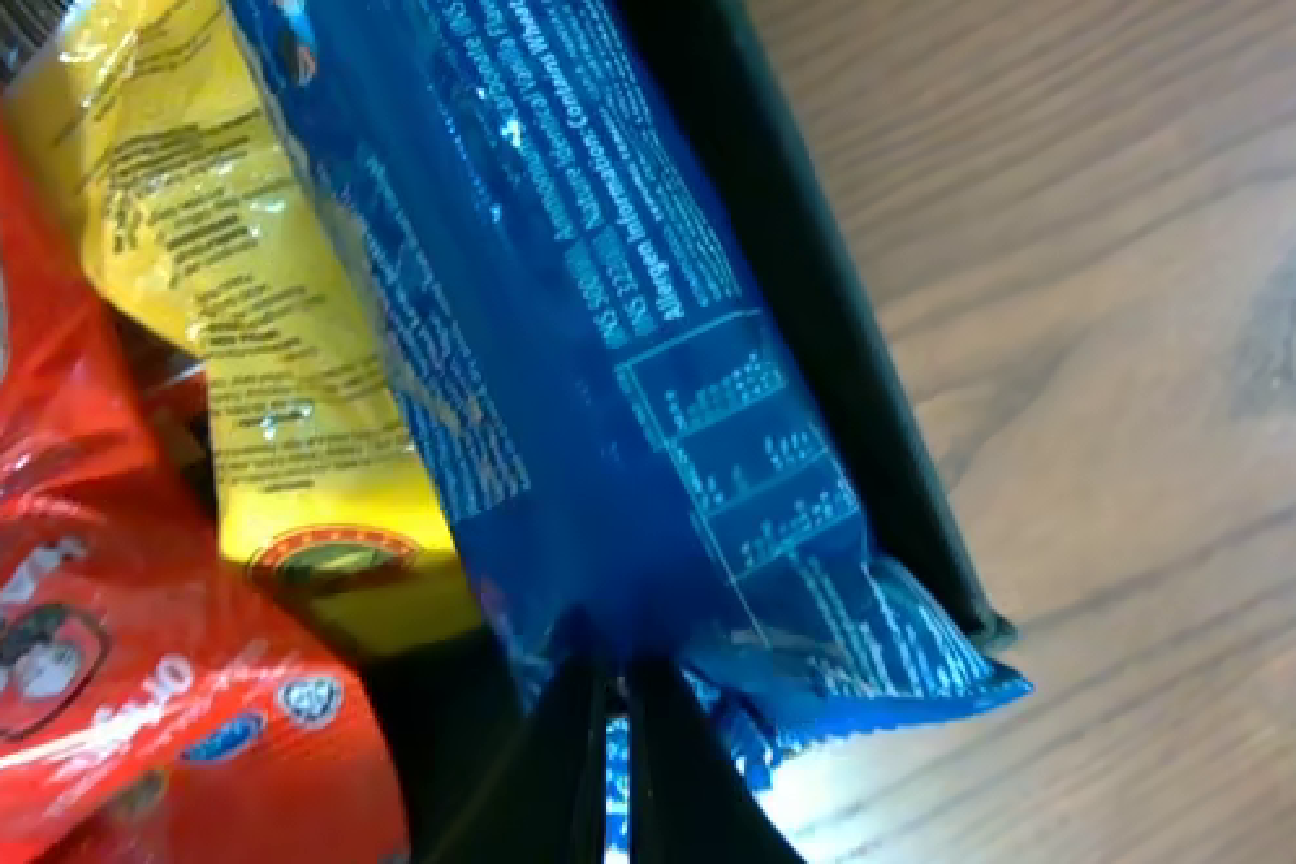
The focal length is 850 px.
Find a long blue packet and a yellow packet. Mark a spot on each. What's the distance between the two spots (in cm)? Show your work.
Long blue packet: pixel (654, 513), depth ~ 8.2 cm
Yellow packet: pixel (147, 136), depth ~ 11.9 cm
Difference in the image plane ~ 8.5 cm
Depth difference = 11.9 - 8.2 = 3.7 cm
Straight-line distance = sqrt(difference in the image plane**2 + depth difference**2) = sqrt(8.5**2 + 3.7**2) = 9.3 cm
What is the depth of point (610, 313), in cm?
8.2
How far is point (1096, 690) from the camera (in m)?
0.20
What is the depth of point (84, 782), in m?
0.12
